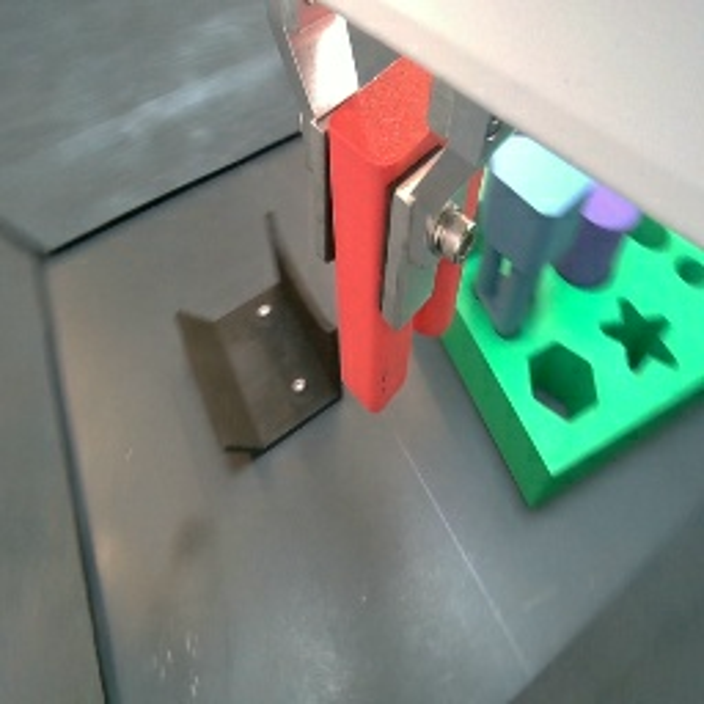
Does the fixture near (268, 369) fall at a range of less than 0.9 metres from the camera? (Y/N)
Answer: Y
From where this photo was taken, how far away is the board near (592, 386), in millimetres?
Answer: 325 millimetres
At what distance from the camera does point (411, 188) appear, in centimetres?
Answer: 11.5 centimetres
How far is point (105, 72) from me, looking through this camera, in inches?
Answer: 19.0 inches
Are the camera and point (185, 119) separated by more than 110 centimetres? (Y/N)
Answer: N
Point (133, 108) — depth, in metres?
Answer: 0.493 metres
